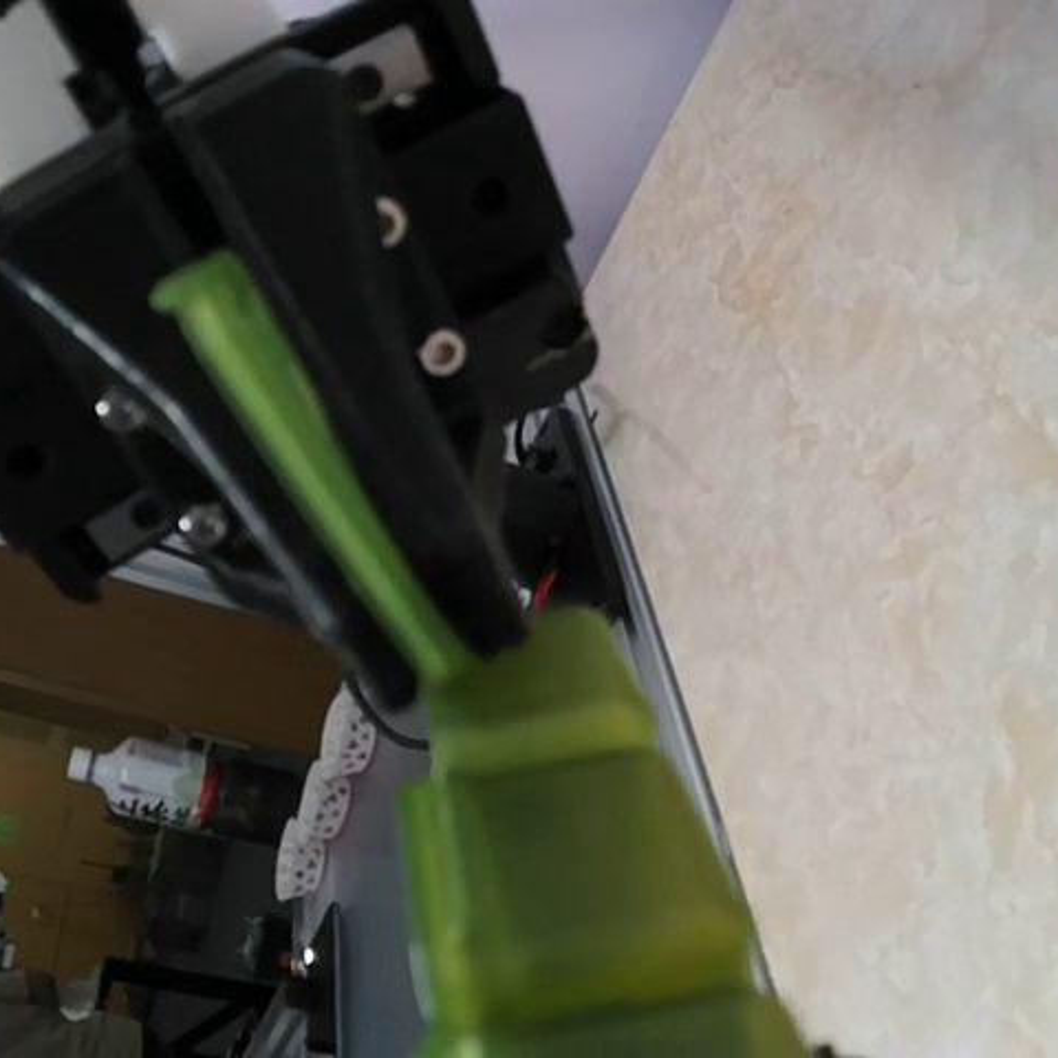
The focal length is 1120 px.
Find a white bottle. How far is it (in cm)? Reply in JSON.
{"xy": [153, 783], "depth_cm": 98.3}
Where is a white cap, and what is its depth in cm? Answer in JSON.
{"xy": [80, 761], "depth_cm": 97.7}
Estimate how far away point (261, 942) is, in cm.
365.0
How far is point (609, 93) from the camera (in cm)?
71.4
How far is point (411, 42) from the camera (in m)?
0.159
